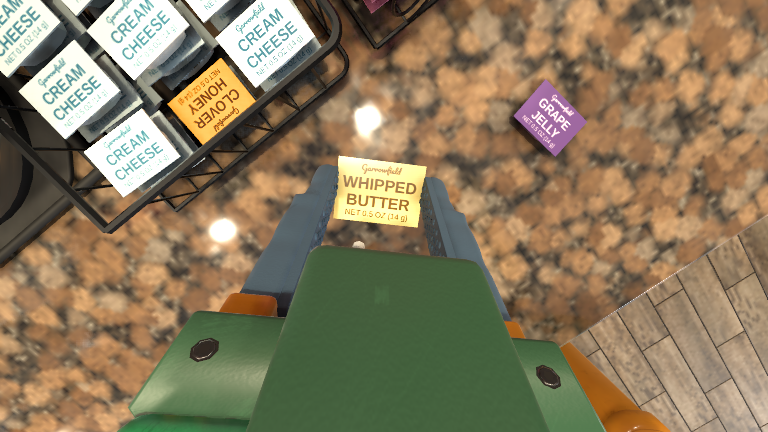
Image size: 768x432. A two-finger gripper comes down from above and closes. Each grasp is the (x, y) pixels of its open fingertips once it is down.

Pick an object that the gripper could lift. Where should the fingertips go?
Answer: [[517, 147], [566, 92]]

